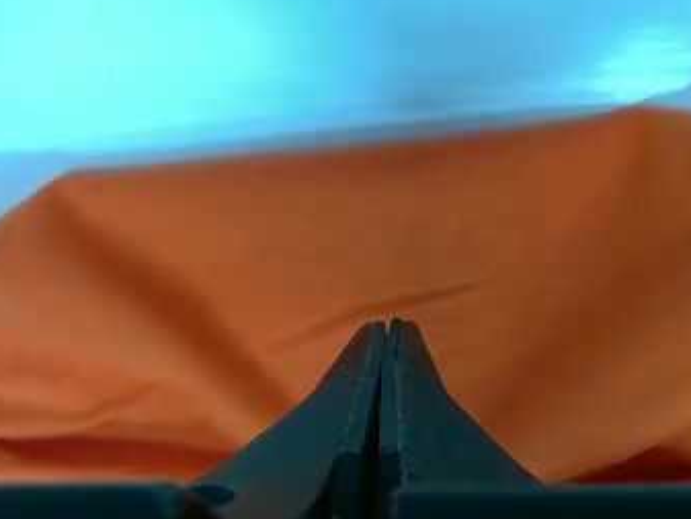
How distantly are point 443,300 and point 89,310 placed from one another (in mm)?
96

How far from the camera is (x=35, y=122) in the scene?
0.705 feet

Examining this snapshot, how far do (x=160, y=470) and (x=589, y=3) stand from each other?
190 millimetres

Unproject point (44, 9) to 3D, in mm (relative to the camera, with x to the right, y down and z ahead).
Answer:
(-70, -58, 192)

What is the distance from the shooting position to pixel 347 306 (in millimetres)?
211

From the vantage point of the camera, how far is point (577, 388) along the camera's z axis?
18.1 centimetres

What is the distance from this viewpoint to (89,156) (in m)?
0.22

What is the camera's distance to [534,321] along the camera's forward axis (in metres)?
0.19

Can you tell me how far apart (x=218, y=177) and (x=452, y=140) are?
0.197ft

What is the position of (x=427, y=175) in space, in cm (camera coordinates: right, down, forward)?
(1.9, -1.9, 18.5)

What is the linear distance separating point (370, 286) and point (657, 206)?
7.4 cm

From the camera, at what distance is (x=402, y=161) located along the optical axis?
0.608ft

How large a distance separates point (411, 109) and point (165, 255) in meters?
0.08

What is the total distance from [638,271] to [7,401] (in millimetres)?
196

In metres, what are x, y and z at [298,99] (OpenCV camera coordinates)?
(-0.010, -0.037, 0.187)

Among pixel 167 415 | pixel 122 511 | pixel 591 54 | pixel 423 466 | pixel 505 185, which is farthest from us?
pixel 167 415

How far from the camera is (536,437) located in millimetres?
189

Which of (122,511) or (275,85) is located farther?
(275,85)

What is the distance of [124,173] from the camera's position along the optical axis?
0.701 feet

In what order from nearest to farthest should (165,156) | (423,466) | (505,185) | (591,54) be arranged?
(423,466) < (591,54) < (505,185) < (165,156)

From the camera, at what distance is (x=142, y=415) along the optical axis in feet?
0.83

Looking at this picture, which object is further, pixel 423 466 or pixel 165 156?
pixel 165 156

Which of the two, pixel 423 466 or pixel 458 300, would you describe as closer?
pixel 423 466
